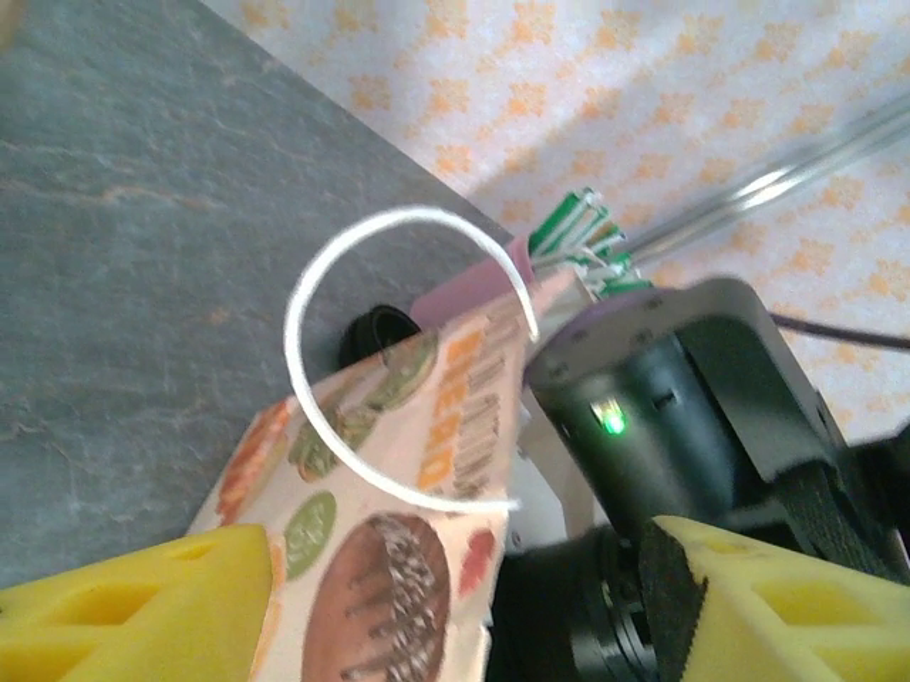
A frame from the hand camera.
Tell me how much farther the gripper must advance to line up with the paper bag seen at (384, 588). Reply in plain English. In the gripper's forward direction, the gap from the tips to the paper bag seen at (384, 588) measures 6.9 cm.
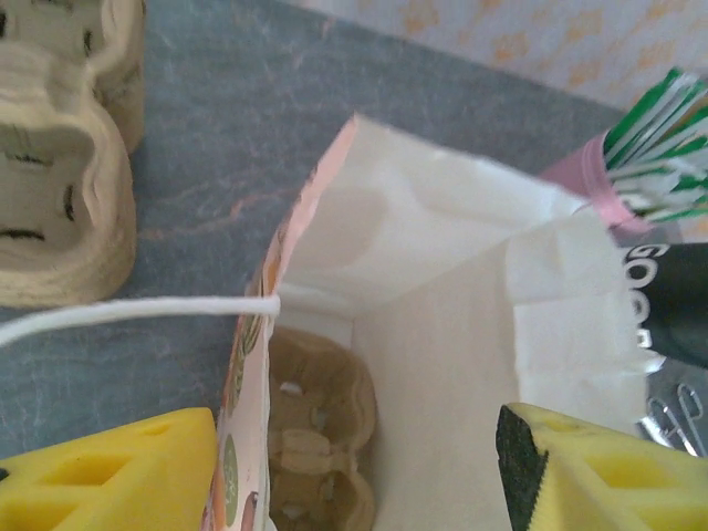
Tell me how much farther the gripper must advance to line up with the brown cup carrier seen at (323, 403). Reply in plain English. In the gripper's forward direction, the gap from the tips to the brown cup carrier seen at (323, 403) measures 21.4 cm.
